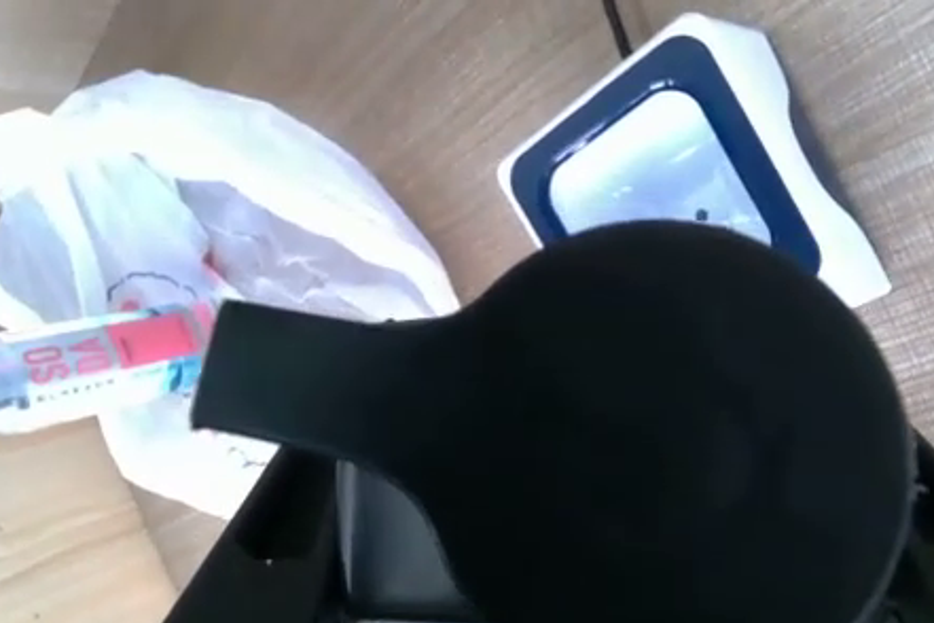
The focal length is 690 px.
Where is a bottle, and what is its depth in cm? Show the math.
Pixel: (30, 380)
Endpoints: (44, 327), (60, 423)
Size in the image = √((60 - 44)² + (423 - 327)²) = 97 px
True size ≈ 5.6 cm
Depth = focal length × true size / size in the image = 690 × 5.6 / 97 = 39.8 cm
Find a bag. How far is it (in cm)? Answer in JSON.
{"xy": [195, 240], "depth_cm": 49.9}
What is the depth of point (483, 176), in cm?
37.1
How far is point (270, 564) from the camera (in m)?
0.08
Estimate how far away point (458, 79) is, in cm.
36.5
